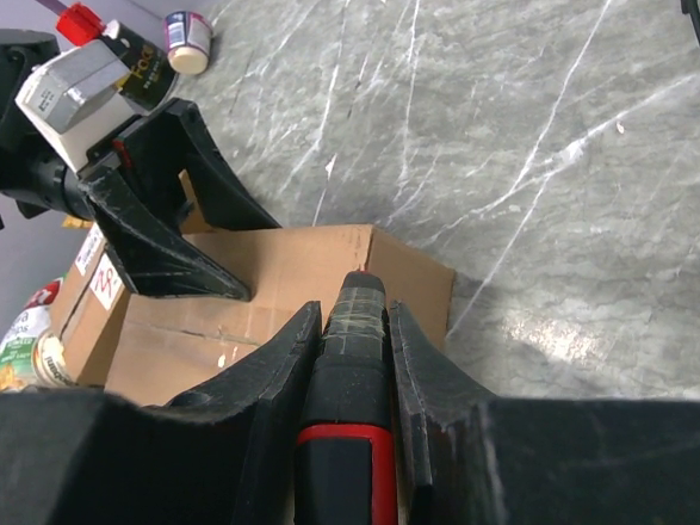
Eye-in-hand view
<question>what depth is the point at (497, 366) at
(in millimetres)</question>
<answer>308 mm</answer>
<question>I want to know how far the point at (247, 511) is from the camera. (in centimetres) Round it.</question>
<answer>7 cm</answer>
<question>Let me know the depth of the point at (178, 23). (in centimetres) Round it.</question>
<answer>67 cm</answer>
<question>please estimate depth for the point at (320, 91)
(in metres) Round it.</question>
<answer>0.52 m</answer>
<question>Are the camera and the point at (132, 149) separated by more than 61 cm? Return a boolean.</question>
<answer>false</answer>
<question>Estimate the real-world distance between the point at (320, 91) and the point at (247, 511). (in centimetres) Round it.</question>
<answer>50 cm</answer>
